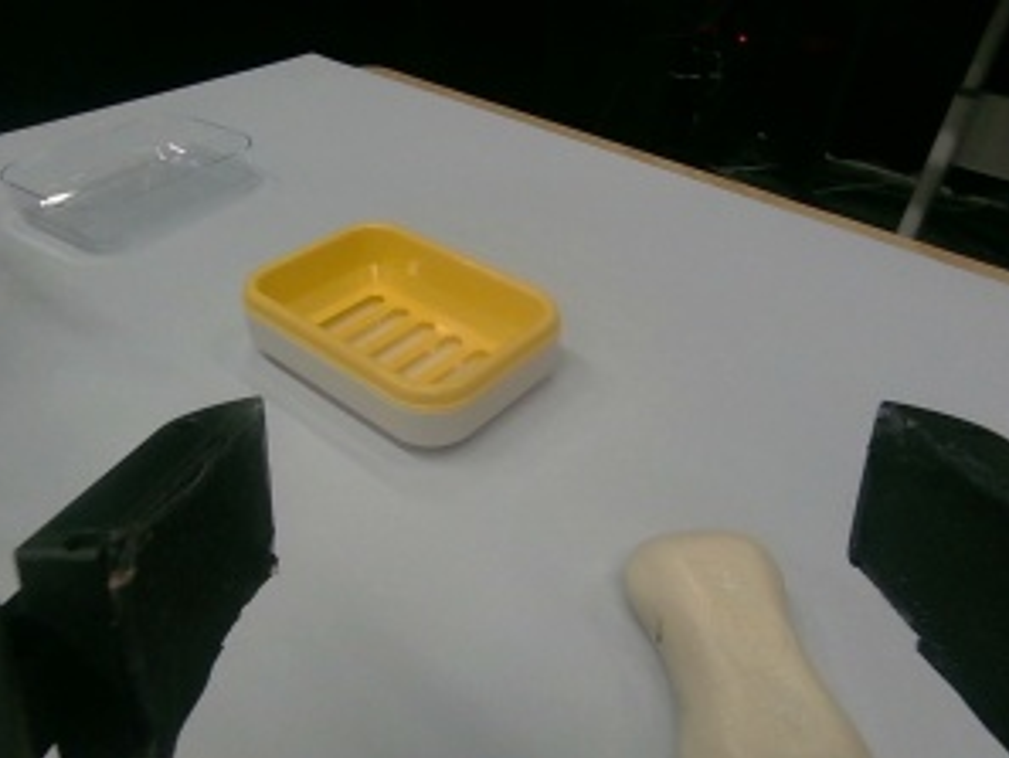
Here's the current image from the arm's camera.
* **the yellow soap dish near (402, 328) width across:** 13.5 centimeters
